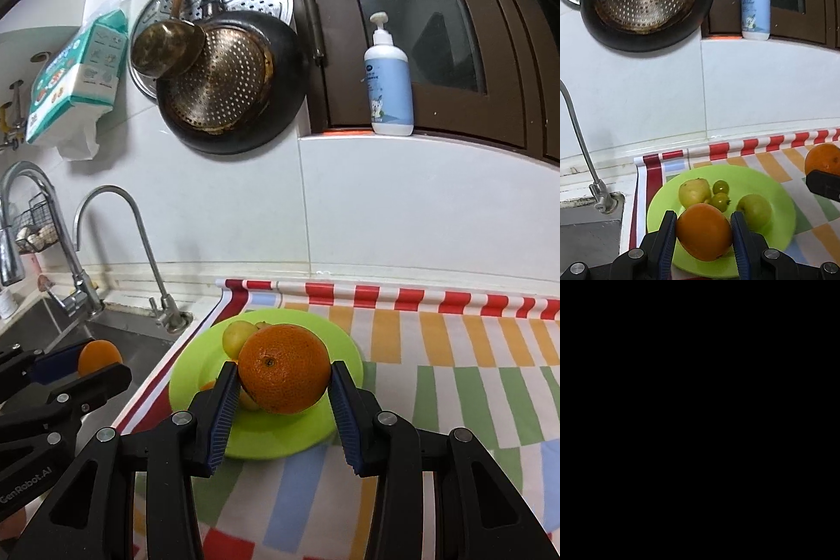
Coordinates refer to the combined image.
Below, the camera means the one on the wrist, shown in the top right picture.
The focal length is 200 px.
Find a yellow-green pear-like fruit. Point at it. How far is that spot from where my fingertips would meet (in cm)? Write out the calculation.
Where the fingertips would meet: pixel (703, 217), depth ≈ 13.1 cm
Yellow-green pear-like fruit: pixel (694, 193), depth ≈ 28.4 cm
Ahead = object depth − fingertip depth = 28.4 − 13.1 = 15.3 cm
Right of the fingertips ≈ -1.2 cm
Down from the fingertips ≈ 0.4 cm
Straight-line distance = √(ahead² + right² + down²) = √(15.3² + (-1.2)² + 0.4²) = 15.4 cm
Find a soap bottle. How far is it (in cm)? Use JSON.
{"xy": [755, 7], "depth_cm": 29.0}
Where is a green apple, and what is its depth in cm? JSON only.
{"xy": [755, 212], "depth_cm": 24.7}
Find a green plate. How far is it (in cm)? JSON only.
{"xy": [784, 205], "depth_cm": 28.6}
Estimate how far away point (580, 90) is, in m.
0.31
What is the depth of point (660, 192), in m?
0.33
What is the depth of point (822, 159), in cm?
13.9
